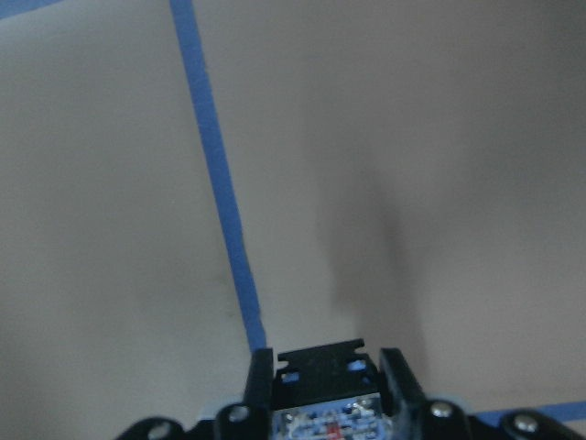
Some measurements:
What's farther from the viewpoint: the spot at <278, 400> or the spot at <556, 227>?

The spot at <556, 227>.

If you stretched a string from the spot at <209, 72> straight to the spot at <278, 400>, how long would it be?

14.1 centimetres.

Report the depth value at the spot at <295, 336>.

21.1 centimetres.

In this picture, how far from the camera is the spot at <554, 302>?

19.2 centimetres.

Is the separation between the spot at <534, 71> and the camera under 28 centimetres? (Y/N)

Y.

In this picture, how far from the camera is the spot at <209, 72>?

19.3 centimetres.

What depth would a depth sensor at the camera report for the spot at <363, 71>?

18.4 centimetres.

